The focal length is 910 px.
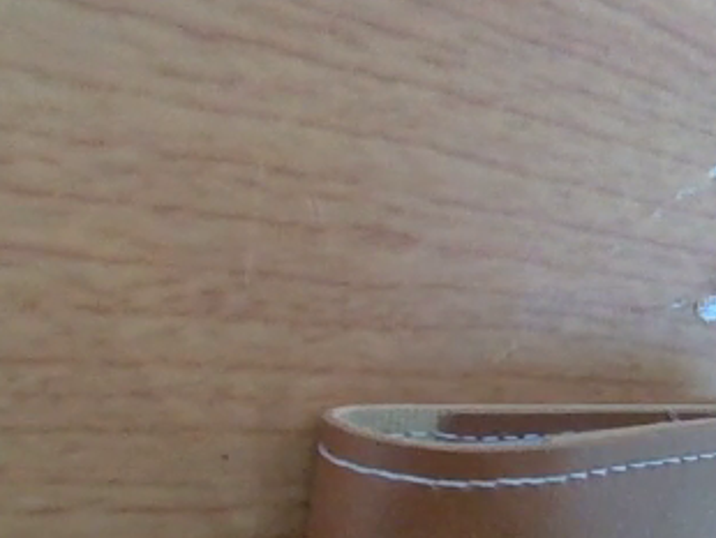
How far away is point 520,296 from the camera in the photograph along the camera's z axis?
100 millimetres

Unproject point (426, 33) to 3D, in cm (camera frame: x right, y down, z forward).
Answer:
(0.6, -2.2, 8.7)

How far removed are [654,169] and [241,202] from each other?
2.05 inches

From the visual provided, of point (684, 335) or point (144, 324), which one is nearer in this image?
point (144, 324)

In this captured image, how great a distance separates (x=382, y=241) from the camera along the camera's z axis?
0.09 meters

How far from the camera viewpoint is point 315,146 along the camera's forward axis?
3.27 inches

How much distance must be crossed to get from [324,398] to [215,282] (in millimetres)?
17

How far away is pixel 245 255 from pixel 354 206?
12mm

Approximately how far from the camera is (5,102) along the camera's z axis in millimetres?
69

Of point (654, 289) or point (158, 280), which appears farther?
point (654, 289)

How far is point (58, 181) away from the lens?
0.237ft

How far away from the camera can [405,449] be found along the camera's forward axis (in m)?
0.08

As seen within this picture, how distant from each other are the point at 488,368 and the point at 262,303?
2.9 centimetres

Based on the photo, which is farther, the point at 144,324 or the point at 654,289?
the point at 654,289

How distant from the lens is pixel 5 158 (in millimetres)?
70

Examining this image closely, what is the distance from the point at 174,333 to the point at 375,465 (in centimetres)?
2.1

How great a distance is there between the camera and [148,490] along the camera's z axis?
81 mm

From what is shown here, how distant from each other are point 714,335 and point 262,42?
2.91 inches

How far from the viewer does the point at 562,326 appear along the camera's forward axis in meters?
0.10

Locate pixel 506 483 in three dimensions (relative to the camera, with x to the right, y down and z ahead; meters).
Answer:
(0.014, 0.020, 0.083)

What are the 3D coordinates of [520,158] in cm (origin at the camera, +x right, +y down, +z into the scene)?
(1.7, -1.1, 9.6)
